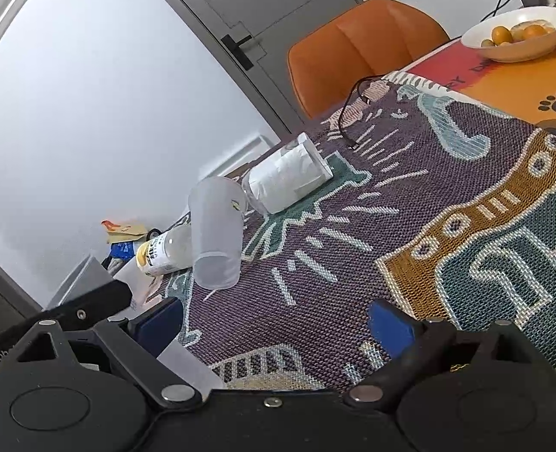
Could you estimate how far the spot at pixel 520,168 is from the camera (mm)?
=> 189
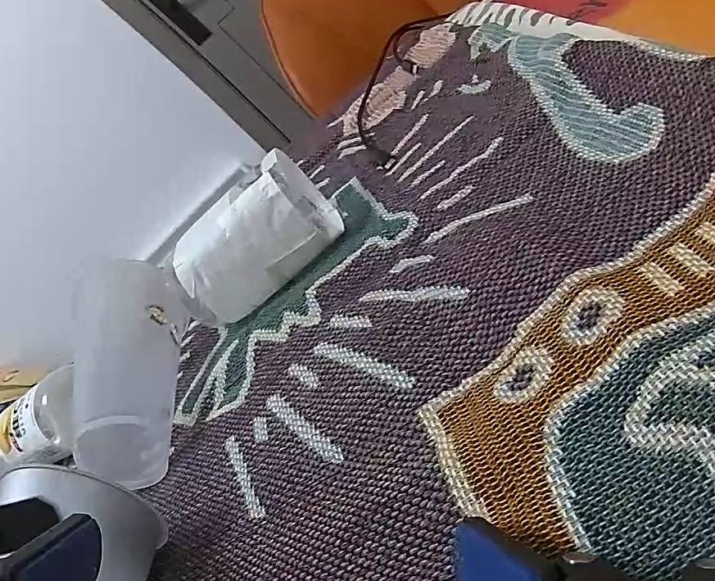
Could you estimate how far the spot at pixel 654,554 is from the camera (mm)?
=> 116
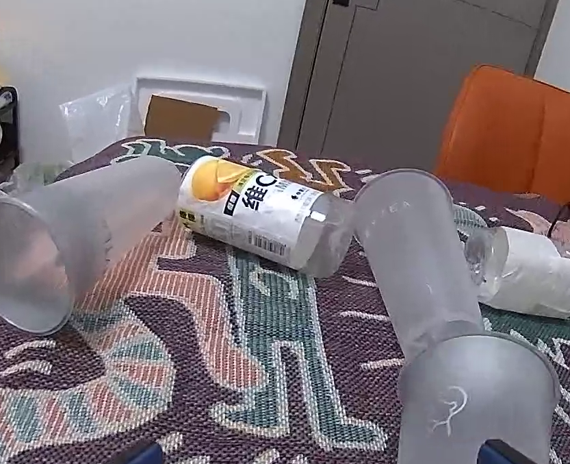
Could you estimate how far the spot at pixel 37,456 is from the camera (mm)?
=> 206
